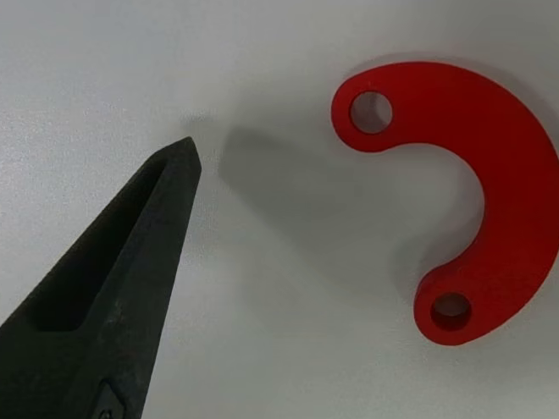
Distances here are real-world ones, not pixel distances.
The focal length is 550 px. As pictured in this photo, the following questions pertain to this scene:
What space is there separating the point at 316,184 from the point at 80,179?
0.059m

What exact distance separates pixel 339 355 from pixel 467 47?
0.275 feet

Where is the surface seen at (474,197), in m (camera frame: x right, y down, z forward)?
(0.047, -0.003, 0.127)

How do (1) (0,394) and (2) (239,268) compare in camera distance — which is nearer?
(1) (0,394)

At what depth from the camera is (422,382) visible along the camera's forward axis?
14.1 cm

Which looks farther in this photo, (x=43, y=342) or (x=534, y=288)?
(x=534, y=288)

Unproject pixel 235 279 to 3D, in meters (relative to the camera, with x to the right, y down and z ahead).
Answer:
(-0.010, 0.018, 0.144)

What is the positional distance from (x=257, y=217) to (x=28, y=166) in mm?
59

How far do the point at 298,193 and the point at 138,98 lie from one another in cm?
4.5

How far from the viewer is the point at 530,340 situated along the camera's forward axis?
132 millimetres

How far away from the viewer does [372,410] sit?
0.476 feet

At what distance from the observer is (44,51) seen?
0.462 feet

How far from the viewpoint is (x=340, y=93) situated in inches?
4.77

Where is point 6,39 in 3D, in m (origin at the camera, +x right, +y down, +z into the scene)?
(-0.065, -0.041, 0.142)

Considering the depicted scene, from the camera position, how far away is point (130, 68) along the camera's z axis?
0.137 meters

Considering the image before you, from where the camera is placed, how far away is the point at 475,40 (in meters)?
0.119

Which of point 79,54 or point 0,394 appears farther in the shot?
point 79,54

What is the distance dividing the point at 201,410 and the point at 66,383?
8.7 centimetres

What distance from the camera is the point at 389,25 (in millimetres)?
122

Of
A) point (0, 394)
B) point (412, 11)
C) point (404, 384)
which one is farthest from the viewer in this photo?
point (404, 384)

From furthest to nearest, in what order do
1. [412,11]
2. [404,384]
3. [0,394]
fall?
[404,384] → [412,11] → [0,394]

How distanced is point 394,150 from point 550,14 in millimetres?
48

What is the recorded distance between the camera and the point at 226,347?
149 mm
